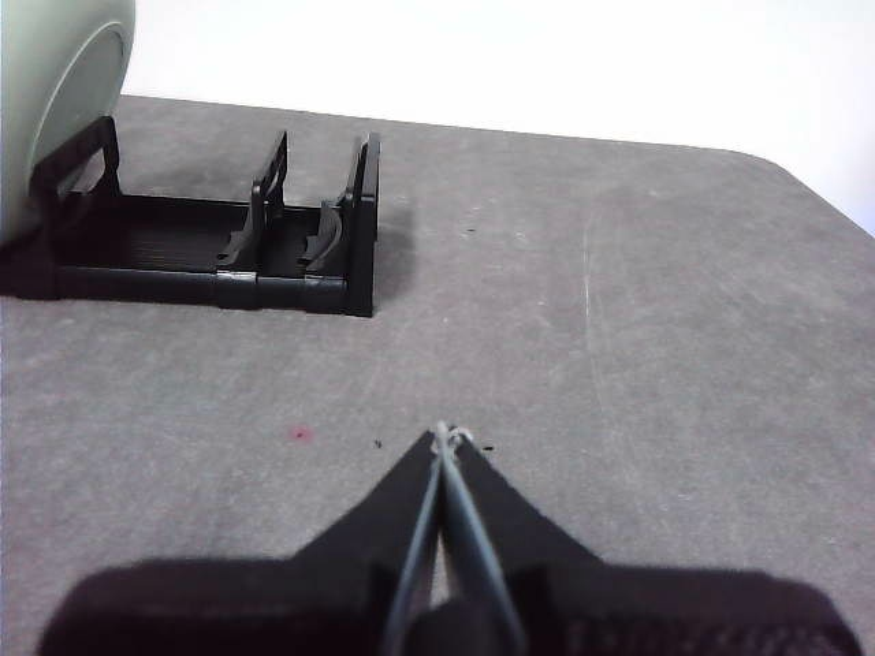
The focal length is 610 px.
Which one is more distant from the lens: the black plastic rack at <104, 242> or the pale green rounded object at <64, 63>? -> the black plastic rack
